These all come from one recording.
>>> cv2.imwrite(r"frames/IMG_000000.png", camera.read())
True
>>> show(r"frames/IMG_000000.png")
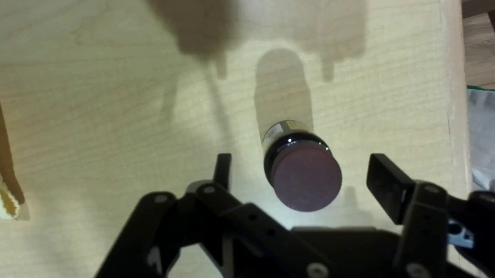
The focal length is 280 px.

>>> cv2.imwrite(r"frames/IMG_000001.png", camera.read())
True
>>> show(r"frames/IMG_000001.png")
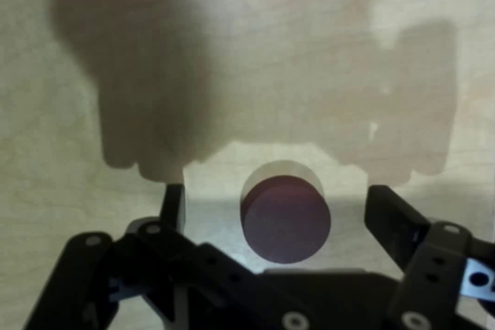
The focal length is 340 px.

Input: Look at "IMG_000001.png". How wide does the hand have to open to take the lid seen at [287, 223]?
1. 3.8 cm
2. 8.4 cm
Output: 1.
